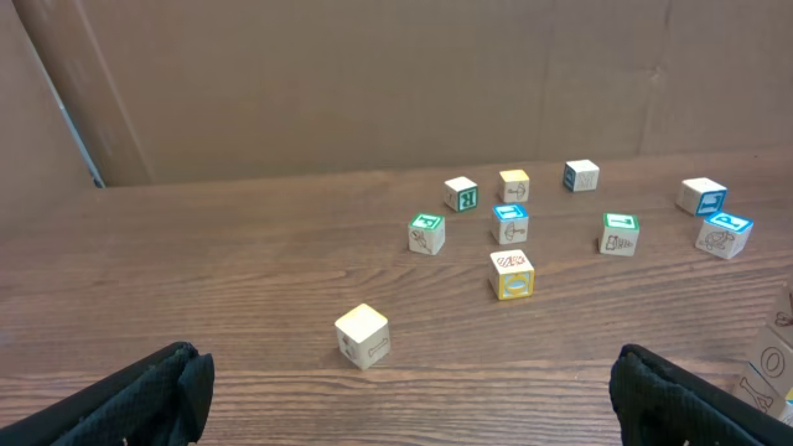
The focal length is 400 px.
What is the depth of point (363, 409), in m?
0.273
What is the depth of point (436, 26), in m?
0.533
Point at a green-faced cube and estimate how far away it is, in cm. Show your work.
Location: (621, 223)
Edges: (618, 254), (621, 214)
Size in pixels = sqrt((621 - 618)**2 + (254 - 214)**2) = 40 px
Actual size ~ 3.9 cm
Distance = focal length * actual size / size in pixels = 400 * 3.9 / 40 = 39.0 cm
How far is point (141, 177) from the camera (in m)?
0.697
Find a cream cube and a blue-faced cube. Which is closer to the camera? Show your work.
Cream cube: pixel (362, 326), depth ~ 29.7 cm
Blue-faced cube: pixel (725, 231), depth ~ 36.7 cm
Comparison: 29.7 < 36.7
Answer: cream cube
